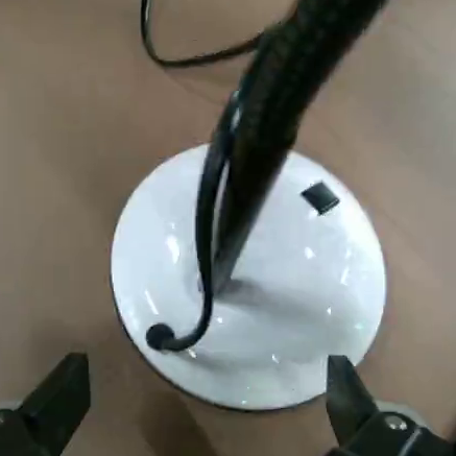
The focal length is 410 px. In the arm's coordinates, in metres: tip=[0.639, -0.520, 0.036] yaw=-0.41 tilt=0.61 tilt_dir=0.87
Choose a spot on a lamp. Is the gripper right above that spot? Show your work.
Lamp: pixel (211, 392)
Spot straight below the gripper: (203, 369)
Error right in the picture ~ 0.004 m
Error up in the picture ~ -0.009 m
Picture right, in the arm's axes = (cos(yaw), sin(yaw)) = (cos(-0.41), sin(-0.41)) = (0.917, -0.399)
Picture up, in the arm's axes = (-sin(yaw), cos(yaw)) = (0.399, 0.917)
Move = error right * picture right + error up * picture up = 0.004 * (0.917, -0.399) + (-0.009) * (0.399, 0.917) = (0.000, -0.010) m
Target = tip + move = (0.639, -0.520) + (0.000, -0.010) = (0.639, -0.530) m
Length of the move = sqrt(0.000**2 + (-0.010)**2) = 0.010 m
Lined up (within 0.02 m)? 0.010 < 0.02, so yes
